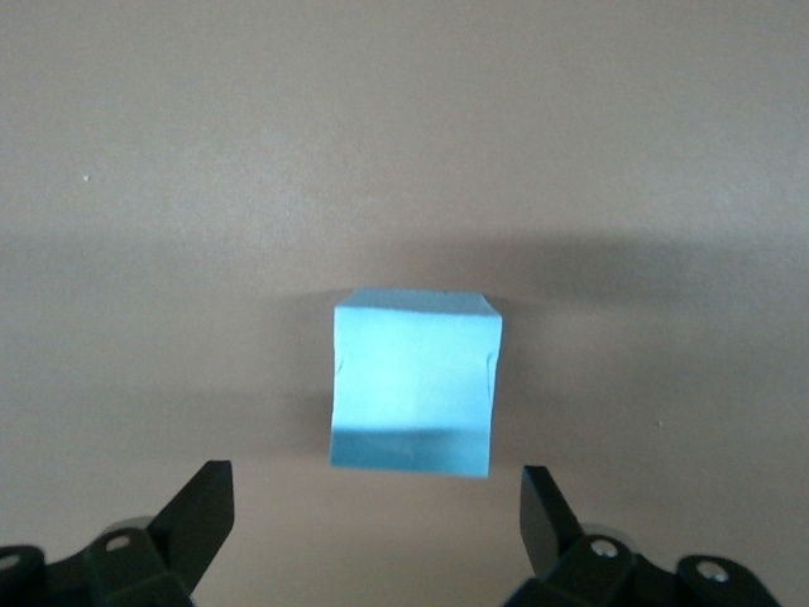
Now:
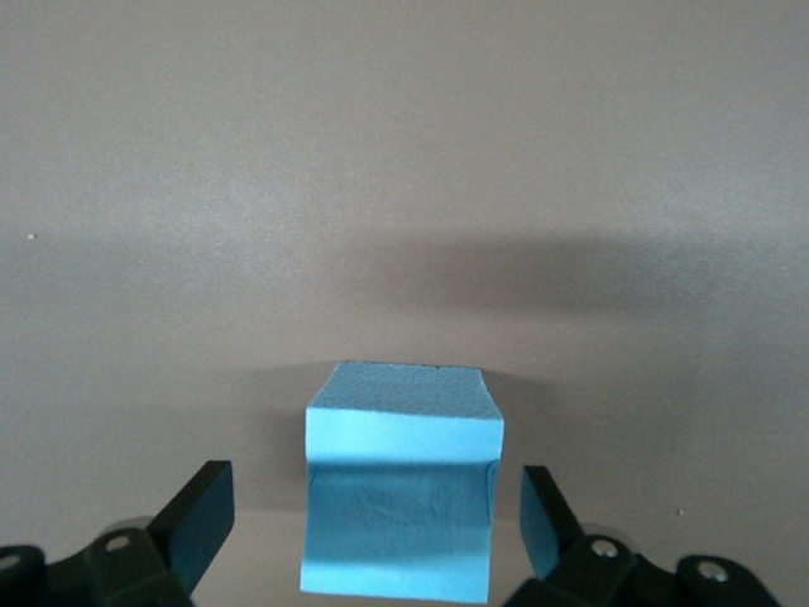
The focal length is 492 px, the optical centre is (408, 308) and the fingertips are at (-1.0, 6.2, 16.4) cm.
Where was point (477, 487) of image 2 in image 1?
[479, 376]
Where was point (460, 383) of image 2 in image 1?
[465, 300]
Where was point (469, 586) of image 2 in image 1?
[472, 462]
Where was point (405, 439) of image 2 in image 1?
[418, 334]
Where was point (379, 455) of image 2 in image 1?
[396, 348]
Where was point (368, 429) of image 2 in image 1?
[387, 325]
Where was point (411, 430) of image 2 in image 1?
[423, 327]
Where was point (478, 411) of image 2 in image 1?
[480, 312]
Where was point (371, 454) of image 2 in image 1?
[389, 347]
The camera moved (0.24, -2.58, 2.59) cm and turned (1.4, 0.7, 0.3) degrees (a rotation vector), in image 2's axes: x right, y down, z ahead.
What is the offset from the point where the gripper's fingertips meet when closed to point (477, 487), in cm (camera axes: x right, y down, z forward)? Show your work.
Same point in image 1: (479, 376)
Lens distortion: small
Without the rotation = (479, 376) rotated by (-1.4, -0.7, -0.3) degrees = (474, 388)
Parallax in y = 388 - 487 = -99 px
Pixels from centre = 388 - 308 = 80 px
Depth = (focal length * move down - pixels from centre * move ahead) / parallax = (492 * (-2.58) - 80 * 2.59) / (-99) = (-1269.36 - 207.2) / (-99) = -1476.56 / (-99) = 14.9 cm
Right of the camera = (x - centre x) * depth / focal length = (477 - 408) * 14.9 / 492 = 2.1 cm
Down from the camera = (y - centre y) * depth / focal length = (487 - 308) * 14.9 / 492 = 5.4 cm
From the fingertips = (right, down, depth) - fingertips = (2.1, 5.4, 14.9) - (-1.0, 6.2, 16.4) = (3.1, -0.8, -1.5) cm
Between the fingers? maybe
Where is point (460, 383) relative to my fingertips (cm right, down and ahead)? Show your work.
Same point in image 1: (465, 300)
Lens distortion: small
Without the rotation = (465, 300) rotated by (-1.4, -0.7, -0.3) degrees = (459, 312)
Parallax in y = 312 - 383 = -71 px
Pixels from centre = 312 - 308 = 4 px
Depth = (focal length * move down - pixels from centre * move ahead) / parallax = (492 * (-2.58) - 4 * 2.59) / (-71) = (-1269.36 - 10.36) / (-71) = -1279.72 / (-71) = 18.0 cm
Right of the camera = (x - centre x) * depth / focal length = (460 - 408) * 18.0 / 492 = 1.9 cm
Down from the camera = (y - centre y) * depth / focal length = (383 - 308) * 18.0 / 492 = 2.7 cm
From the fingertips = (right, down, depth) - fingertips = (1.9, 2.7, 18.0) - (-1.0, 6.2, 16.4) = (2.9, -3.5, 1.6) cm
Between the fingers? no
